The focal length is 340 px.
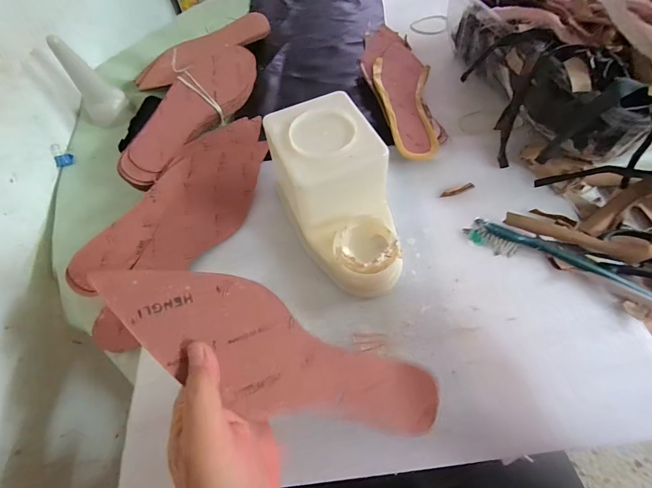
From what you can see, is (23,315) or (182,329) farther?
(23,315)

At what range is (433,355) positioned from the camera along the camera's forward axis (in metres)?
0.328

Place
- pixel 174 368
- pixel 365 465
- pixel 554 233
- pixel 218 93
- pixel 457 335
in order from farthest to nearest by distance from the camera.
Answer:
pixel 218 93
pixel 554 233
pixel 457 335
pixel 365 465
pixel 174 368

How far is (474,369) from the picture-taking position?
0.322 metres

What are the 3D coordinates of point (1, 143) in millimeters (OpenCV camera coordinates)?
(-432, -134, 441)

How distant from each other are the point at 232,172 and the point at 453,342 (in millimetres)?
330

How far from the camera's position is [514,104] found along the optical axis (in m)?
0.443

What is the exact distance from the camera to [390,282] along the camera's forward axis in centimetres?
34.4

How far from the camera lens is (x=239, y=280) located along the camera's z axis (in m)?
0.246

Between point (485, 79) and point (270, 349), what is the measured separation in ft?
1.717

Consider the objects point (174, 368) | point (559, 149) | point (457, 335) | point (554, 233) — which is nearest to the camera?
point (174, 368)

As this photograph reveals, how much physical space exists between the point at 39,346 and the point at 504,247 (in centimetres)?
59.4

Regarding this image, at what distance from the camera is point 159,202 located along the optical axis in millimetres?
413

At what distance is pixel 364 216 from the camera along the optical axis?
0.342 m

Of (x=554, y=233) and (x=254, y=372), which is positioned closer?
(x=254, y=372)

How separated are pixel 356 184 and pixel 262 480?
0.249 meters

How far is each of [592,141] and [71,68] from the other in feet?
2.363

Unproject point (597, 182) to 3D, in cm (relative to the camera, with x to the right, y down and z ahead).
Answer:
(33.9, -7.7, 42.0)

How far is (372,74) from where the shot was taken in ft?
1.734

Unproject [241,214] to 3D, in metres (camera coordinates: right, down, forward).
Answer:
(-0.107, -0.038, 0.425)

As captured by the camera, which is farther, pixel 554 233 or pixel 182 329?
pixel 554 233

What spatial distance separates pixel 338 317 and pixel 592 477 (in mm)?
952

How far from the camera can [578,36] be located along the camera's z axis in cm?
39.2
